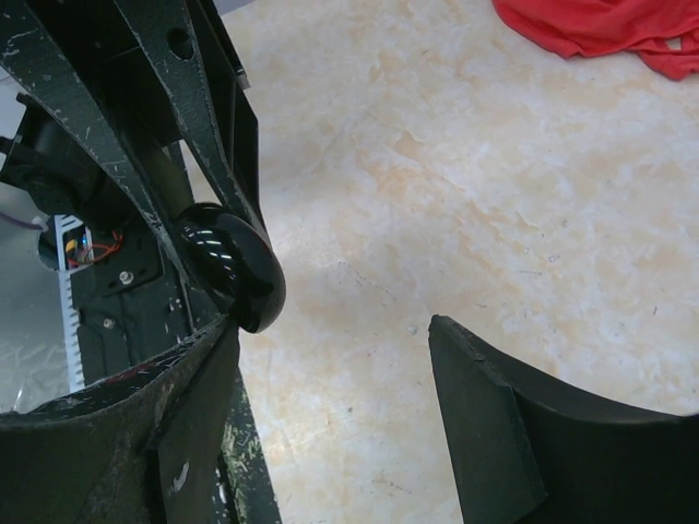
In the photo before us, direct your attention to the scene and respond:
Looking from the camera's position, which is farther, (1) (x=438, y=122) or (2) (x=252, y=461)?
(1) (x=438, y=122)

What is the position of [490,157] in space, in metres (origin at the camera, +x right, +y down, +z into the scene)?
(0.146, -0.112, 0.442)

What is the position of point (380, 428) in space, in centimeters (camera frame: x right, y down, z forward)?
(2.7, 13.9, 36.5)

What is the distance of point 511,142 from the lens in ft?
1.458

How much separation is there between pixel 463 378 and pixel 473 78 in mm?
459

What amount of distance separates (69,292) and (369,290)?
32.9 cm

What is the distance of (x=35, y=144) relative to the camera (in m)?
0.350

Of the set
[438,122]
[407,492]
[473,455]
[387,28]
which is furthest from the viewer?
[387,28]

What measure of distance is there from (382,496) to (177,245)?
28.8 centimetres

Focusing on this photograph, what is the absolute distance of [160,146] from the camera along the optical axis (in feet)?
0.607

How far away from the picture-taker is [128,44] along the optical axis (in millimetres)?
154

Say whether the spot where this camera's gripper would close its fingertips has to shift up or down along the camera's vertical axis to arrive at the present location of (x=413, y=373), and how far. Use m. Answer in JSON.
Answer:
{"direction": "down", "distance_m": 0.075}

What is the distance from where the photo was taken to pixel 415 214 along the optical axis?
432 millimetres

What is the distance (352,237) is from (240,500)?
26.0 centimetres

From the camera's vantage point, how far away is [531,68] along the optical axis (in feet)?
1.555

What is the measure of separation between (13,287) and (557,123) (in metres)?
0.621

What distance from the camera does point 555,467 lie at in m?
0.064

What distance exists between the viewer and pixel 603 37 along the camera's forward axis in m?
0.450

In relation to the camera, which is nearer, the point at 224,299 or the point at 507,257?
the point at 224,299

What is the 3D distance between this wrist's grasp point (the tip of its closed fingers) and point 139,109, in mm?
121

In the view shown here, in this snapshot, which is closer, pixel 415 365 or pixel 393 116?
pixel 415 365

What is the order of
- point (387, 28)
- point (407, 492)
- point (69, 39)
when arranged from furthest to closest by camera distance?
point (387, 28)
point (407, 492)
point (69, 39)

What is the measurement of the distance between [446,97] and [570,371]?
12.33 inches

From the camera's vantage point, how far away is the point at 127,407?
0.238 ft

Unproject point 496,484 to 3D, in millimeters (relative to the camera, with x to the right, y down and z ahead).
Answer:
(30, 45, 87)

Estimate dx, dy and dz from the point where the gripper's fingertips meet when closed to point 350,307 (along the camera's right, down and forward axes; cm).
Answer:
(0.4, 2.0, 26.0)

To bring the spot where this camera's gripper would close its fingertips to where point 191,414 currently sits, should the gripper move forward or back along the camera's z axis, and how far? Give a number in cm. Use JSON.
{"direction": "back", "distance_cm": 5.3}
